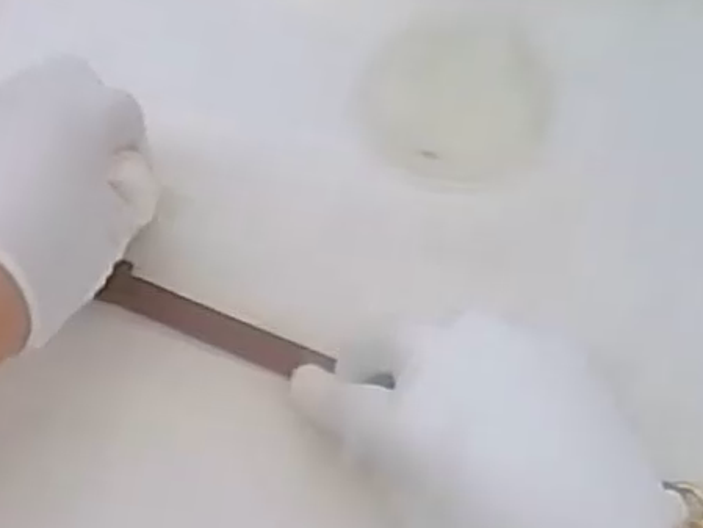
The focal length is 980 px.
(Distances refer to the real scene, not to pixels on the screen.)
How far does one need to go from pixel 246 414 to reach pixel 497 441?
11.1cm

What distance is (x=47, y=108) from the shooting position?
1.269 feet

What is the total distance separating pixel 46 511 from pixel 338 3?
30.0 centimetres

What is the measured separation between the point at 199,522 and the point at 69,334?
0.101 m

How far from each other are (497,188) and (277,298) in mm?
124

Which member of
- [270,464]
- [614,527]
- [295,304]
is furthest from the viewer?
[295,304]

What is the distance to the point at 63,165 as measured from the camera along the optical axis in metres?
0.390

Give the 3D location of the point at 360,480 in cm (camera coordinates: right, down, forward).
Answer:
(0.4, 8.7, 40.8)

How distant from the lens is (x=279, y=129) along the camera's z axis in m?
0.509

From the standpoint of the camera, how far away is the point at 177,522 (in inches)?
16.20

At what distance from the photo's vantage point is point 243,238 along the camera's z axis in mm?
482

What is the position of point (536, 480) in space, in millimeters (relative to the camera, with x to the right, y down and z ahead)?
(69, 80, 371)

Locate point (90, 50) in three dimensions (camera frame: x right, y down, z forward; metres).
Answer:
(-0.137, -0.112, 0.515)

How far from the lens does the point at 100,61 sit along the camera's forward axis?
1.693 feet

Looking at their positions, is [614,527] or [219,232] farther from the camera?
[219,232]

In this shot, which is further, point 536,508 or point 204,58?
point 204,58

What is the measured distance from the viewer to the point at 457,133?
50.0 cm

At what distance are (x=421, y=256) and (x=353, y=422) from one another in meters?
0.115

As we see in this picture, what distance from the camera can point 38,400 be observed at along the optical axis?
42.9 centimetres

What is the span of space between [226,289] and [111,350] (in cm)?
6.0

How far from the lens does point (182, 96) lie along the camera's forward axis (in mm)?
516

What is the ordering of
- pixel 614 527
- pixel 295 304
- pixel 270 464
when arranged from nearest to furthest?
pixel 614 527
pixel 270 464
pixel 295 304

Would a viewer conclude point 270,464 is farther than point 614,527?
Yes
